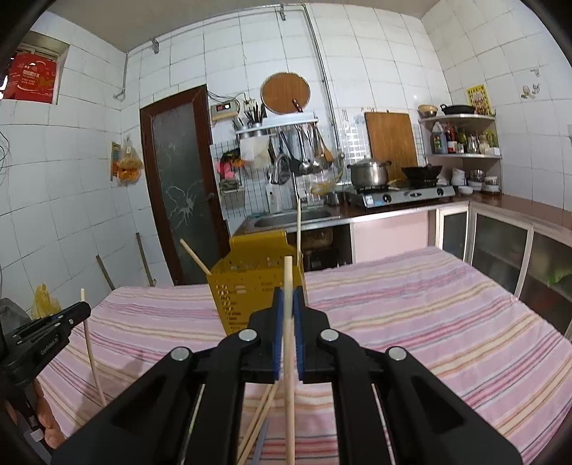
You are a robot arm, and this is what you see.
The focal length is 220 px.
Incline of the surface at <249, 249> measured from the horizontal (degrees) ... 87 degrees
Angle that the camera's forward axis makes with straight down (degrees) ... 74 degrees
